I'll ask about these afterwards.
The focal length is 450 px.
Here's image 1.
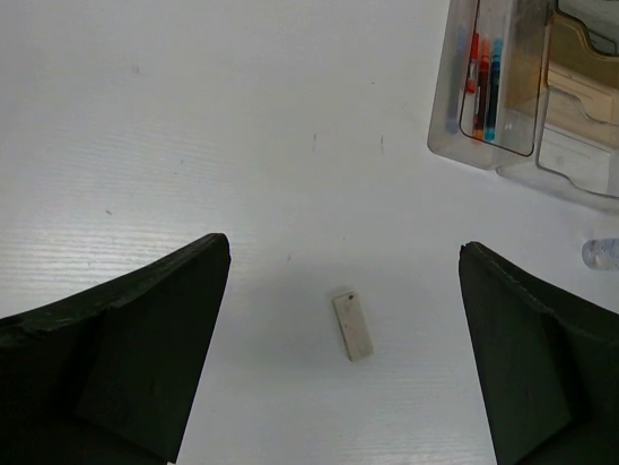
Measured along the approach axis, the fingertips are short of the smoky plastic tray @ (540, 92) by 25.4 cm.
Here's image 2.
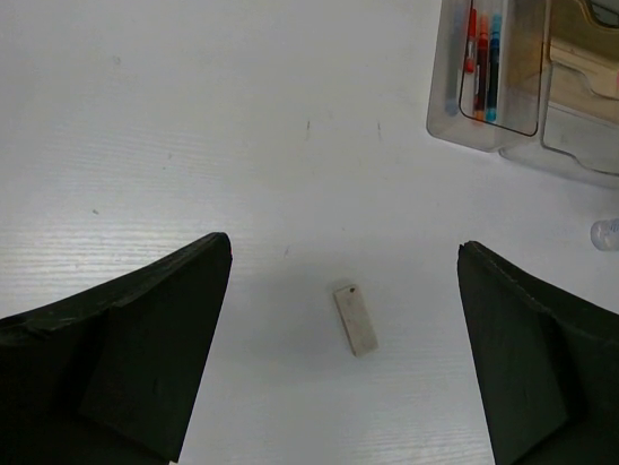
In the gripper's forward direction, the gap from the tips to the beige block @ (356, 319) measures 6.8 cm.
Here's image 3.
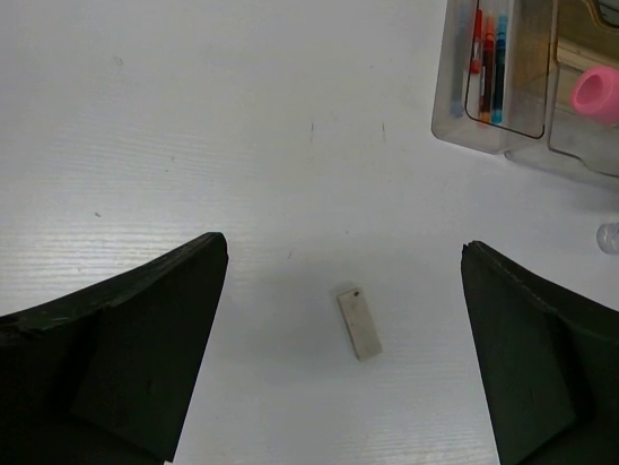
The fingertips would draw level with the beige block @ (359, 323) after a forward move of 6.5 cm.
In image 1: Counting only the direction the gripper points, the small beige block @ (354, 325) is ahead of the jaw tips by 7.1 cm.
